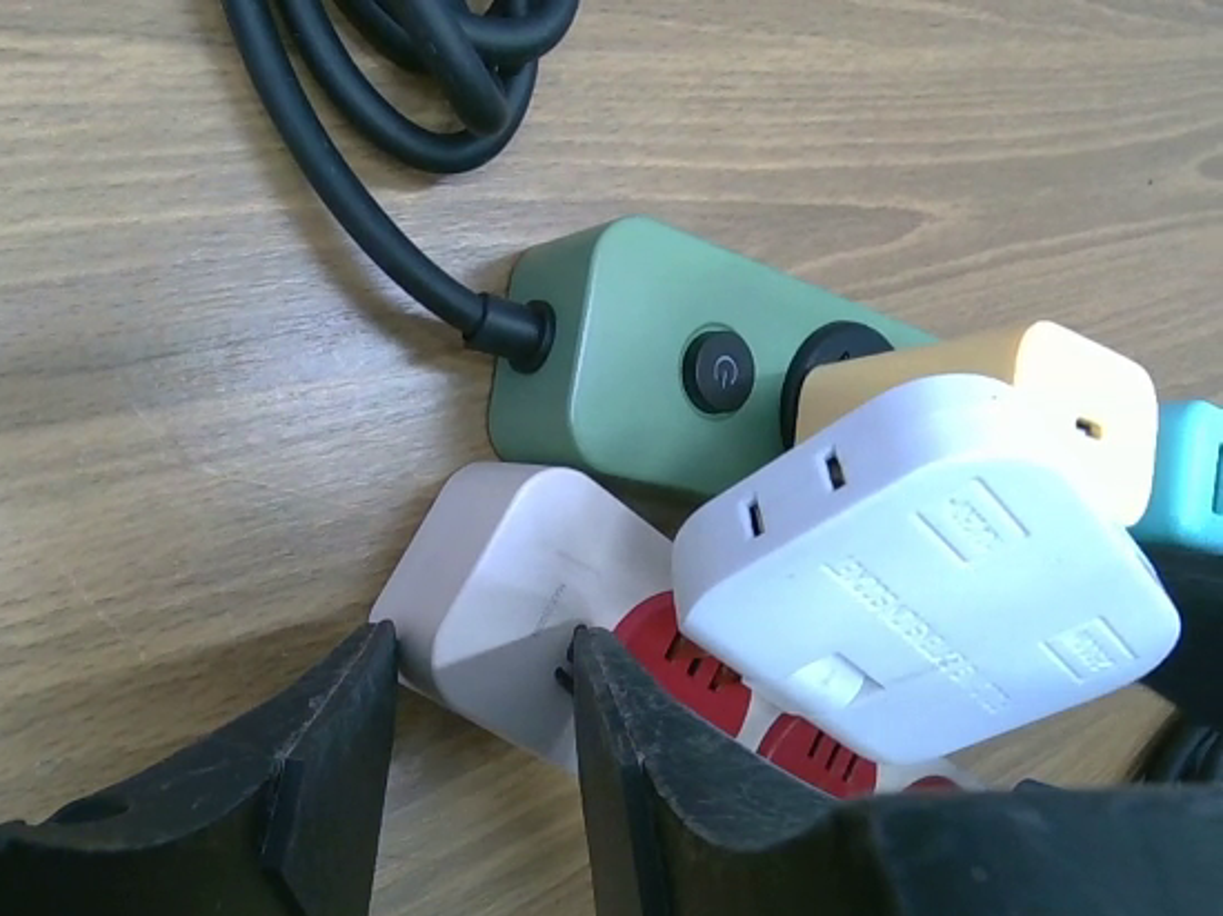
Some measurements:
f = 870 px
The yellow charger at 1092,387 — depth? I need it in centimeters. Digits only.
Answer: 13.3
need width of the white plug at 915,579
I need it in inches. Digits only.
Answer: 2.0
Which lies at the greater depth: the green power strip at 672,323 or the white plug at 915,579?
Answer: green power strip
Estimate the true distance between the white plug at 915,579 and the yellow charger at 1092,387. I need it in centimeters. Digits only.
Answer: 5.0
